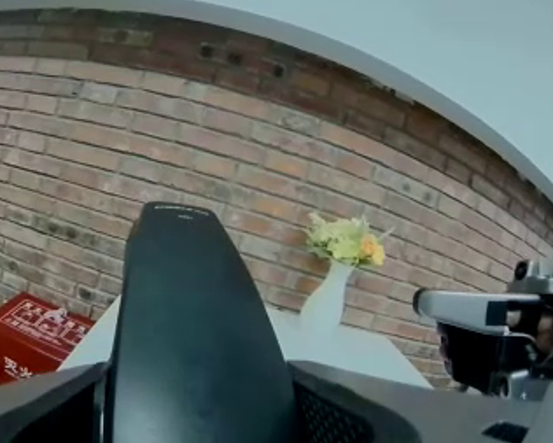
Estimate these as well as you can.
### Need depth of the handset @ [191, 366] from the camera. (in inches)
2.7

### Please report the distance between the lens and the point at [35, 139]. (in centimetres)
52.8

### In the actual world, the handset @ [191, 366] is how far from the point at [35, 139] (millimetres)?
839

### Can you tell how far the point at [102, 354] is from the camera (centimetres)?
30.4

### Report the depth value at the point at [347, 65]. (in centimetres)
64.8

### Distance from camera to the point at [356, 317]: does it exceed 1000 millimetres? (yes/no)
No

